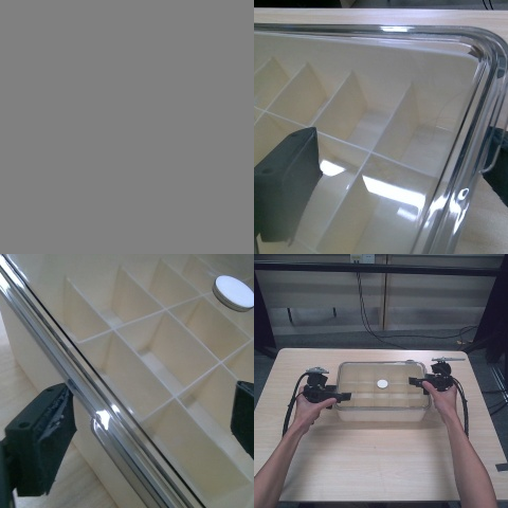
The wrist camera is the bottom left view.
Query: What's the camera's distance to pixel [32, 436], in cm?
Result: 6.2
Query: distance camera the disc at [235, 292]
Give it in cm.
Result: 17.2
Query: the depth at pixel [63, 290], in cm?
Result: 18.3
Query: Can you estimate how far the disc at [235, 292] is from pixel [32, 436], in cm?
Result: 17.5
